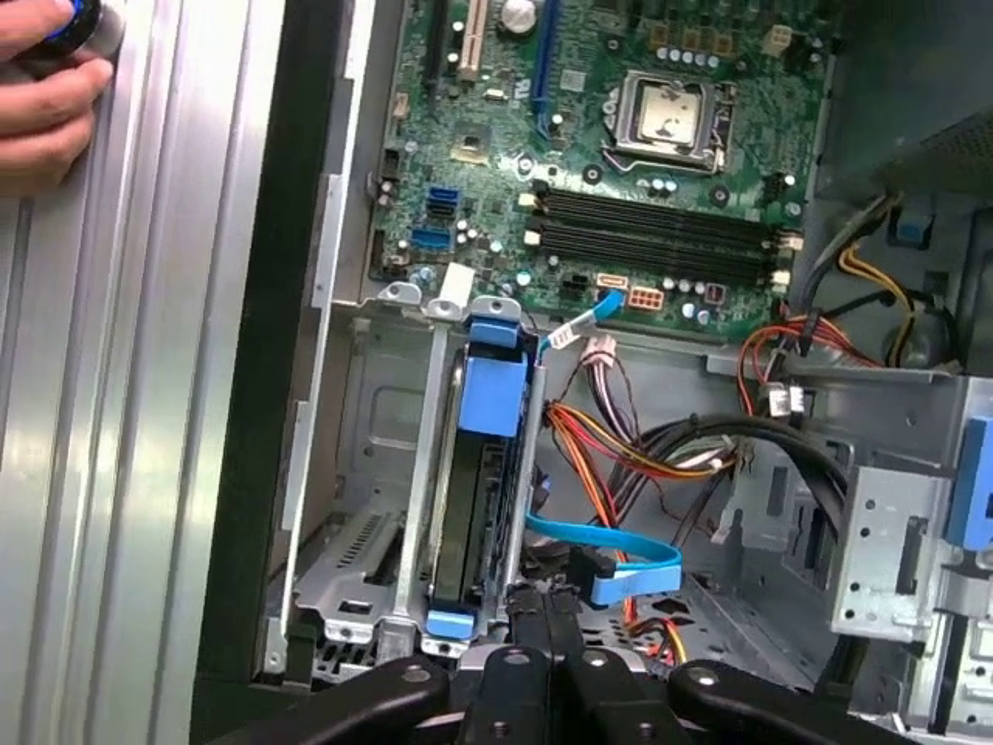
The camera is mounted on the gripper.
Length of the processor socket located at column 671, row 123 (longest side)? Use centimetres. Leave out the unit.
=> 7.0
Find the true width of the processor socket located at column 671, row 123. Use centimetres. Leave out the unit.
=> 4.9
